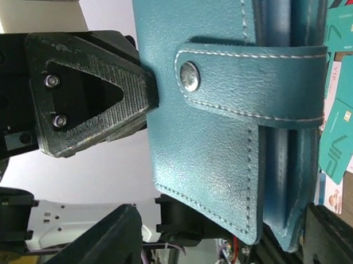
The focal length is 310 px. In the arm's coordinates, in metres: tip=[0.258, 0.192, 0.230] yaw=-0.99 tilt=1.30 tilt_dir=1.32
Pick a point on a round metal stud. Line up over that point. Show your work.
Round metal stud: at (191, 76)
Spot straight below the gripper: (238, 222)
Gap right in the picture ≈ 0.009 m, after correcting for the viewing angle (in raw pixels, the point is left of the landing spot)
Gap up in the picture ≈ 0.043 m
Picture right, in the arm's axes = (cos(yaw), sin(yaw)) = (cos(-0.99), sin(-0.99)) = (0.549, -0.836)
Picture up, in the arm's axes = (-sin(yaw), cos(yaw)) = (0.836, 0.549)
Move = gap right × picture right + gap up × picture up = 0.009 × (0.549, -0.836) + 0.043 × (0.836, 0.549) = (0.041, 0.016) m
Goal = tip + move = (0.258, 0.192) + (0.041, 0.016) = (0.299, 0.208) m
Length of the move = √(0.041² + 0.016²) = 0.044 m
Lined up before moving (within 0.02 m)? 0.044 ≥ 0.02, so no
